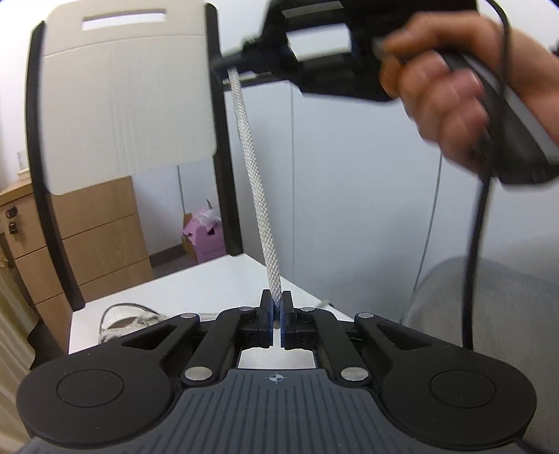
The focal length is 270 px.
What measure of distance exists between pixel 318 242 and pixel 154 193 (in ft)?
2.830

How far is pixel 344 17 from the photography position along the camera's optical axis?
0.410ft

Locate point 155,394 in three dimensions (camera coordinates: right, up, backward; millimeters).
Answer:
(-29, -39, -48)

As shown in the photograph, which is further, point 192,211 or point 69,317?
point 192,211

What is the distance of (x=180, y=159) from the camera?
16.15 inches

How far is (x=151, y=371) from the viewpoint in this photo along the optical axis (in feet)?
0.183

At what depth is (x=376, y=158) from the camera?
48.3cm

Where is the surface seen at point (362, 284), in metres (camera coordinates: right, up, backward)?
(0.197, -0.136, -0.600)

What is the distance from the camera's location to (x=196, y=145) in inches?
16.57

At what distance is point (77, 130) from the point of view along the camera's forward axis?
297 millimetres

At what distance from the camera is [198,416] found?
0.043 m

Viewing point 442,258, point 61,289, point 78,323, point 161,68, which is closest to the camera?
point 78,323

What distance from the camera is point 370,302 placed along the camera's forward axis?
0.596 meters

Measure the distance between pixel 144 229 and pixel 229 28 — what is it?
0.947 m

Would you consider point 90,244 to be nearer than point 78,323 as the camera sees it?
No

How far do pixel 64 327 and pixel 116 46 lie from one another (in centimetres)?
75.0

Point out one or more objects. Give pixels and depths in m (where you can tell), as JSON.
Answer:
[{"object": "grey cushion", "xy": [492, 315]}, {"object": "white braided shoelace", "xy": [254, 174]}, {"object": "shoe", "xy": [127, 321]}, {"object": "pink box", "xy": [205, 237], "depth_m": 0.899}, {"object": "white table", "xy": [195, 290], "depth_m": 0.398}]

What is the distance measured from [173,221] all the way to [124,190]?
2.054ft
